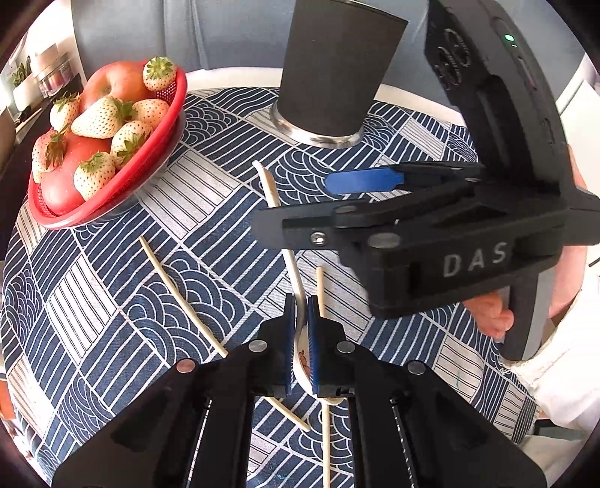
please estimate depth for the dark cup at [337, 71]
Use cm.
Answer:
Maybe 15.9 cm.
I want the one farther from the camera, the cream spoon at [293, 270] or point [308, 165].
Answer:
That would be point [308, 165].
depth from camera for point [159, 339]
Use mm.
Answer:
Looks like 130 mm.
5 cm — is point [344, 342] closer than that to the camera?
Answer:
no
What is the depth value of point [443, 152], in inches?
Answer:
Depth: 11.4 in.
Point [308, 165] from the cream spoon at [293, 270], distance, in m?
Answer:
Straight line: 0.131 m.
